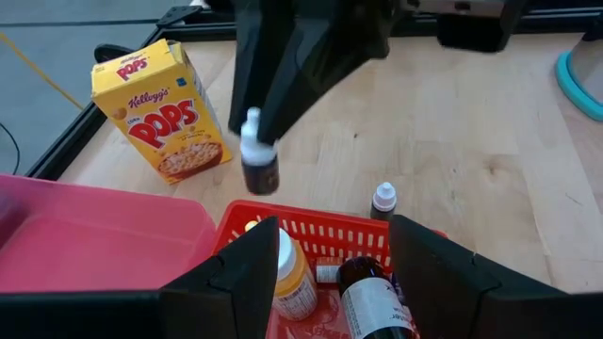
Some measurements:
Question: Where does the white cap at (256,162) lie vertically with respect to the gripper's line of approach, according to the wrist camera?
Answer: 10mm up

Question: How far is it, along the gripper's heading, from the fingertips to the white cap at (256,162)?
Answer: 41mm

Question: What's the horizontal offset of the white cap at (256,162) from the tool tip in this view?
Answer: 33mm left

